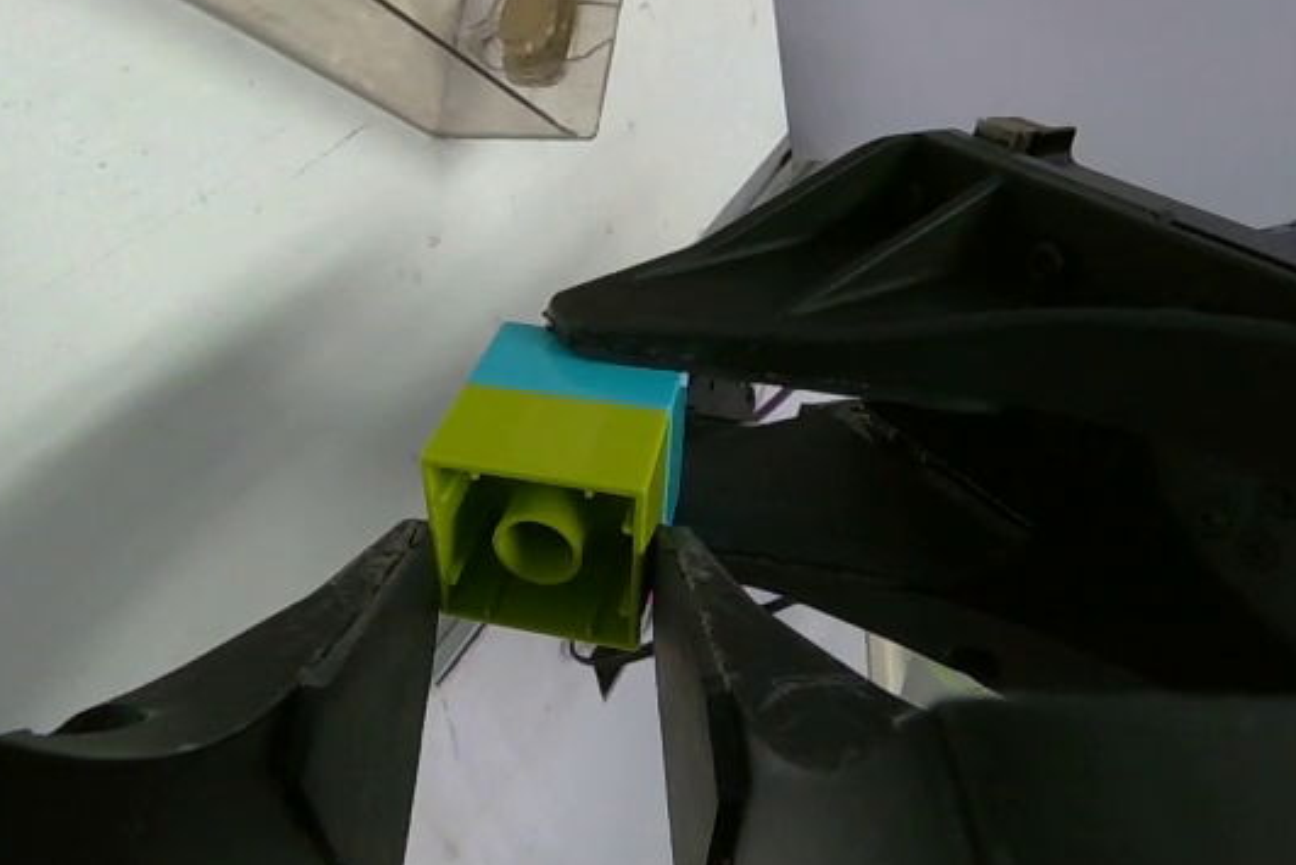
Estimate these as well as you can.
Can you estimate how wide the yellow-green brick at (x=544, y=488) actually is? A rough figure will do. The estimated width of the yellow-green brick at (x=544, y=488) is 33 mm.
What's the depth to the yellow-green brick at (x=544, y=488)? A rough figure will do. The yellow-green brick at (x=544, y=488) has a depth from the camera of 141 mm.
